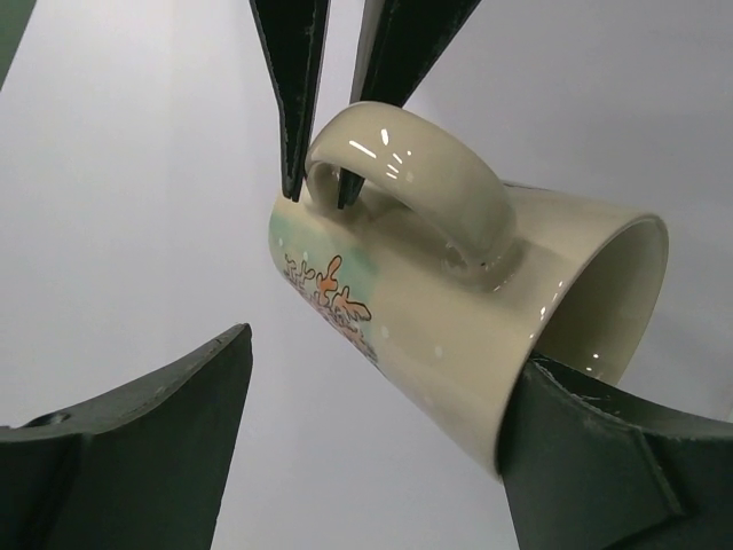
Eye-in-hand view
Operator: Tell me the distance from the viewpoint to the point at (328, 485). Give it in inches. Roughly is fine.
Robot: 21 inches
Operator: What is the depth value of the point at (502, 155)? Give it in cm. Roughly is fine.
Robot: 50 centimeters
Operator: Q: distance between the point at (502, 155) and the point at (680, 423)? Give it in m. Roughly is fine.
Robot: 0.48 meters
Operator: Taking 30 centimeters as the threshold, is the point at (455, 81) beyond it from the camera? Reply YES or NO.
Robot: YES
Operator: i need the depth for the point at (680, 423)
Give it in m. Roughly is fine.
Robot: 0.07 meters
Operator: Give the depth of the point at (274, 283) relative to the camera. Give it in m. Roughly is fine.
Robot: 0.53 meters
